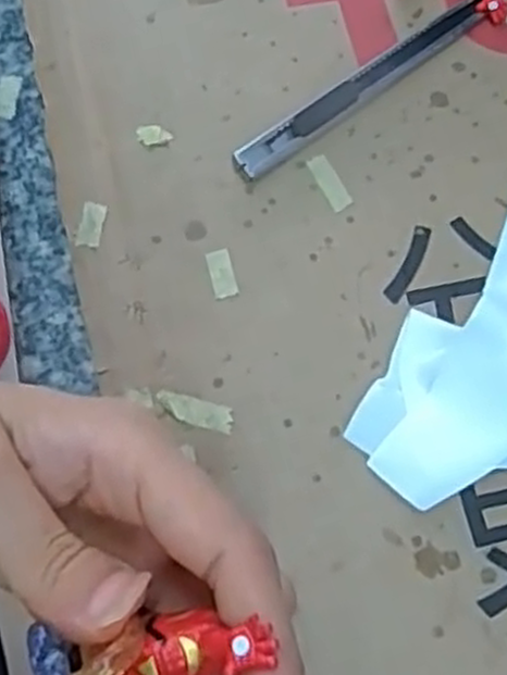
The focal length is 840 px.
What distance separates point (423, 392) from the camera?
265 mm

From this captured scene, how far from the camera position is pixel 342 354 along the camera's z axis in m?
0.272

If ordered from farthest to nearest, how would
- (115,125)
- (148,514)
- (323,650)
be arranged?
(115,125) → (323,650) → (148,514)

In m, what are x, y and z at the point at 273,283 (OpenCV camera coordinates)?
(0.007, -0.018, 0.276)

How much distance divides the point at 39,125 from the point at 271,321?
11.1 cm

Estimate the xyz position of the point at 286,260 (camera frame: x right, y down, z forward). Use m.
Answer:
(0.011, -0.026, 0.278)

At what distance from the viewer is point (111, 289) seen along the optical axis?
0.274 m

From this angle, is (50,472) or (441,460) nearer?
(50,472)

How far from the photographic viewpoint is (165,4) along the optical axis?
0.982ft

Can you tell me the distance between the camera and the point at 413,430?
0.850 ft

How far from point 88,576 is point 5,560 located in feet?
0.061

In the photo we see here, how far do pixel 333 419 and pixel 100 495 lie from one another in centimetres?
8.4

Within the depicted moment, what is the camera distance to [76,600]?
19.9 centimetres

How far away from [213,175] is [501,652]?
16.6 centimetres

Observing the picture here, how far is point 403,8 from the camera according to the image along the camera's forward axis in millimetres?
309

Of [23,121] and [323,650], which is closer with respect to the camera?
[323,650]

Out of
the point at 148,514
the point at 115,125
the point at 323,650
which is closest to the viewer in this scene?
the point at 148,514

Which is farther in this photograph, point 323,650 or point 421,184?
point 421,184

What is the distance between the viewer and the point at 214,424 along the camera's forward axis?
264 millimetres

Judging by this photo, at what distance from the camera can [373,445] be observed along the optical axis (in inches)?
10.35

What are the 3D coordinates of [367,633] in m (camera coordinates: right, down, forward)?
(0.032, 0.080, 0.253)

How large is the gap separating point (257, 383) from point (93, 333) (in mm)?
54
